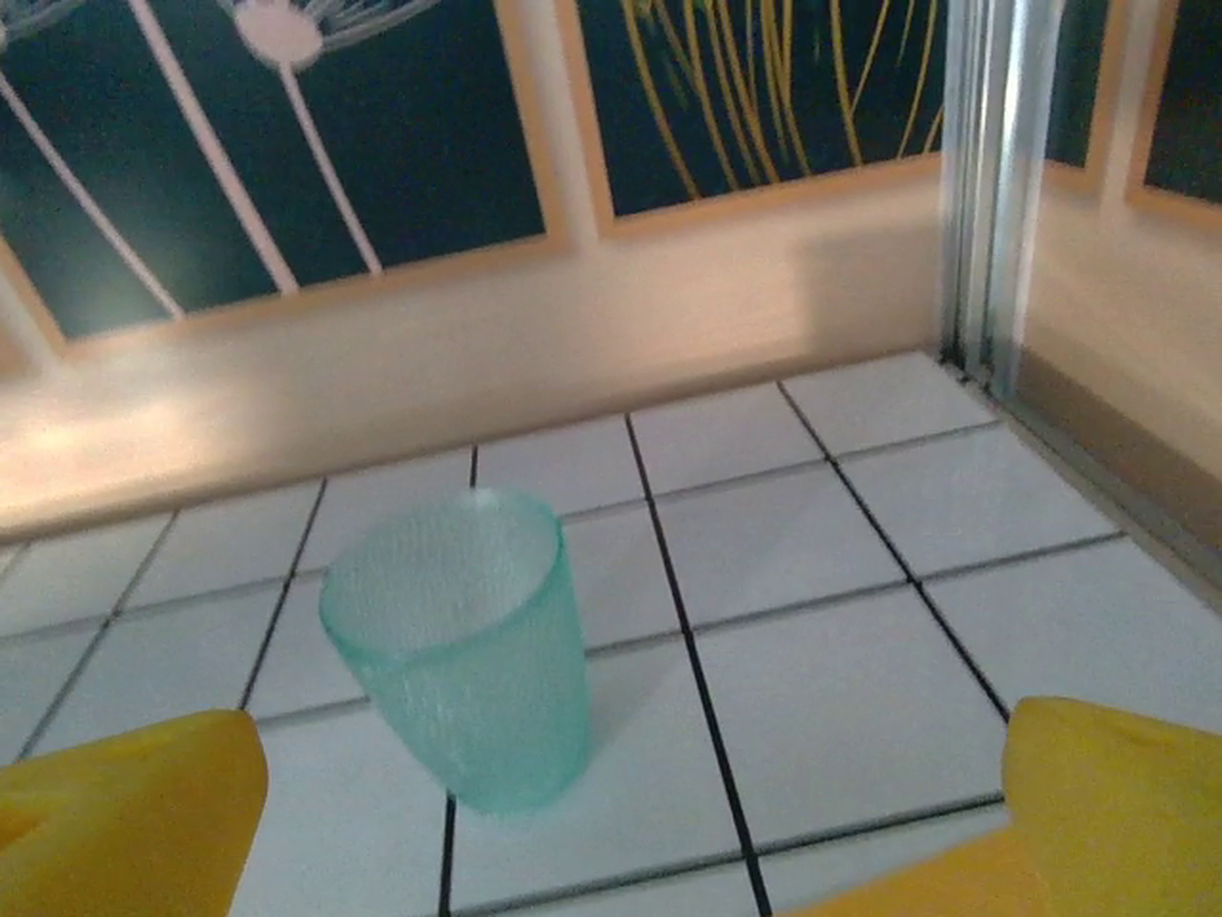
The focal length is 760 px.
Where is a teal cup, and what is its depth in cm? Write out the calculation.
Position in the image: (447, 610)
Edges: (428, 504), (487, 810)
Span in the image = √((487 − 428)² + (810 − 504)²) = 312 px
Physical span ≈ 10.8 cm
Depth = focal length × physical span ÷ span in the image = 760 × 10.8 ÷ 312 = 26.3 cm
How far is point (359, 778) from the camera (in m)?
0.290
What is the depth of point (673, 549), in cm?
37.2
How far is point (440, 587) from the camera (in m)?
0.275
